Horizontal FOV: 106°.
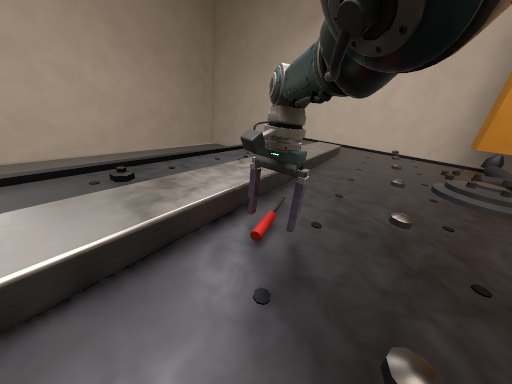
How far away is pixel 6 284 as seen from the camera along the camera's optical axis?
0.175 metres

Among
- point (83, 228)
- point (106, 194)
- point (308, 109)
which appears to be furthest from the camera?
point (308, 109)

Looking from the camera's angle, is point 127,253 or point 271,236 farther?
point 271,236

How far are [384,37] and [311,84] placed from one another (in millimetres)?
110

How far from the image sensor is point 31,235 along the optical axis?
0.744 ft

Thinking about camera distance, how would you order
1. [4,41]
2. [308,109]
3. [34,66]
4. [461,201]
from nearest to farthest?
[461,201], [4,41], [34,66], [308,109]

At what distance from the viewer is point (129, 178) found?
543 mm

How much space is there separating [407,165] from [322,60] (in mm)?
1394

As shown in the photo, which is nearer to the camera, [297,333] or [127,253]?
[297,333]

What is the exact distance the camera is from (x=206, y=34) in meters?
4.626

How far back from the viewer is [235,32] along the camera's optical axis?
14.782 feet

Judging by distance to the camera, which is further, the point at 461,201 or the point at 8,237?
the point at 461,201

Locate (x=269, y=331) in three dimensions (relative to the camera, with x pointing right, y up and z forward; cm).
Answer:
(1.5, -15.6, 21.3)

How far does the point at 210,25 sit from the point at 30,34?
341.9 cm

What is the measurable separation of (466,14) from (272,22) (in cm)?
524.8

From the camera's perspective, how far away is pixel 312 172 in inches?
32.64

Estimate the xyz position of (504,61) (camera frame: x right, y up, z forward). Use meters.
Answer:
(3.275, 1.720, 2.521)

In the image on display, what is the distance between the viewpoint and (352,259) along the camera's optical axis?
0.338 meters

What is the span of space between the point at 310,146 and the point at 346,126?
3.182m

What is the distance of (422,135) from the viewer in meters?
3.167

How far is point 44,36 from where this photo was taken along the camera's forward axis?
105.16 inches

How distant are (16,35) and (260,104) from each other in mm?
3883

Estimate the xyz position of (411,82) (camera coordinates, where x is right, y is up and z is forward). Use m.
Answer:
(2.494, 1.757, 3.068)
